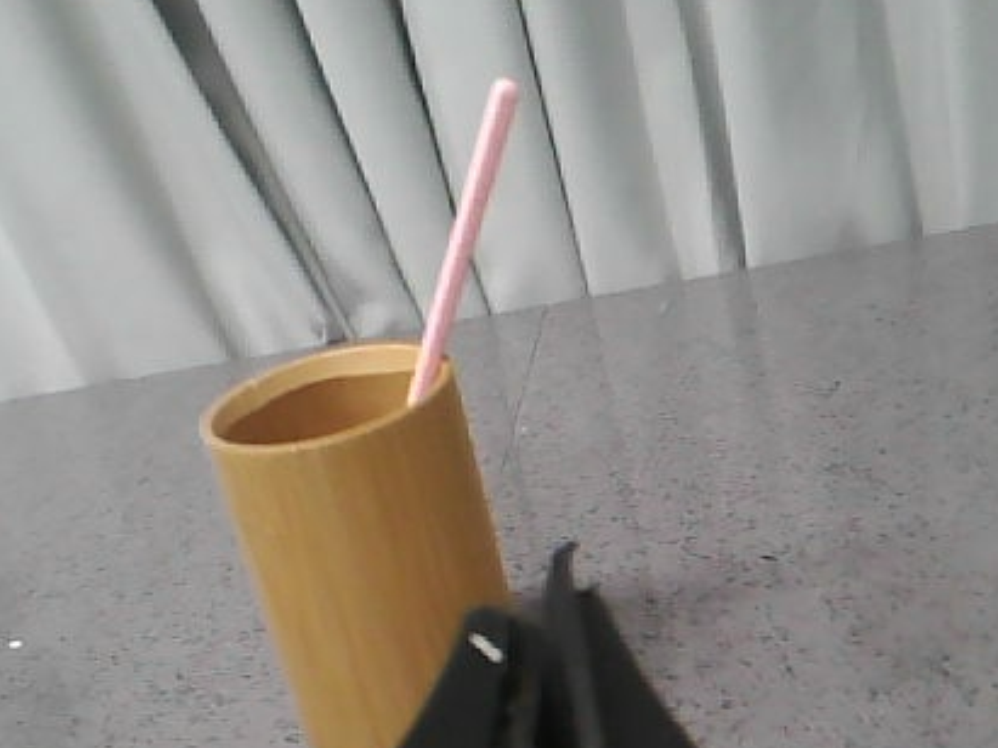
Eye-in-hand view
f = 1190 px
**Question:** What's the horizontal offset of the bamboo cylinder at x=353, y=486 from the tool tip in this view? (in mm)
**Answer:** 52 mm to the left, more or less.

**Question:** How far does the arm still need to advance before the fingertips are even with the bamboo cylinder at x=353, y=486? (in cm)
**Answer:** Roughly 21.6 cm ahead of the tips.

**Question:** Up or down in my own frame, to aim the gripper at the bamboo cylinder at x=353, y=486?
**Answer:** The gripper should go down.

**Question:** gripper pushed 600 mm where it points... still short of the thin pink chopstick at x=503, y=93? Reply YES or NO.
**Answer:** NO

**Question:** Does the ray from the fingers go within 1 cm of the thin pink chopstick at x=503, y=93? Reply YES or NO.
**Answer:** NO

